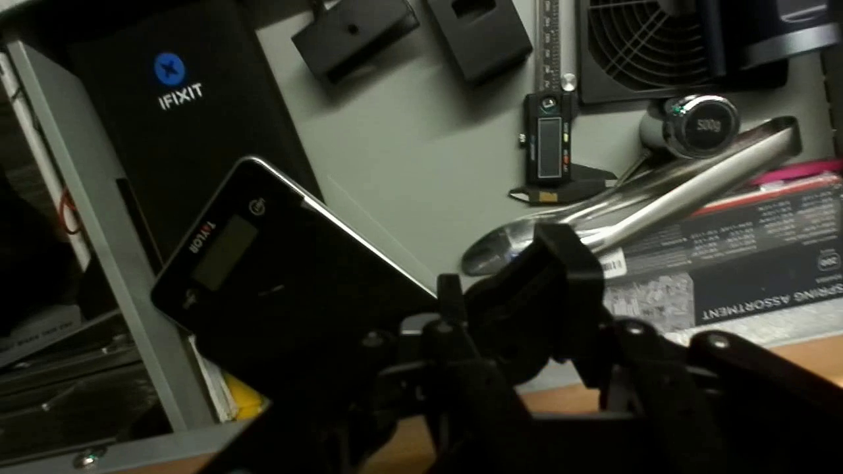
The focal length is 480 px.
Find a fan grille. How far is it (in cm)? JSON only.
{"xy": [645, 41], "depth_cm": 31.4}
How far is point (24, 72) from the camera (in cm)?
33.1
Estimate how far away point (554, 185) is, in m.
0.342
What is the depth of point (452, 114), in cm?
34.8
